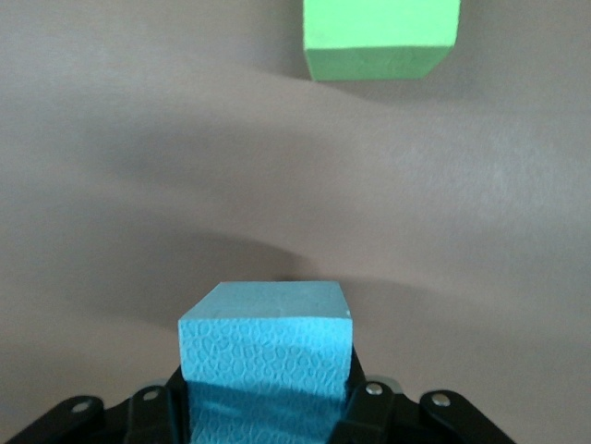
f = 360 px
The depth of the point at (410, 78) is 0.187 metres.
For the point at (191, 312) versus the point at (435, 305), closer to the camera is the point at (191, 312).
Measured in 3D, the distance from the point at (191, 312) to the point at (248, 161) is 0.106 metres.
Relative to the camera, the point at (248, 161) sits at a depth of 0.208 metres.
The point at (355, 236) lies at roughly 0.210 metres from the camera.
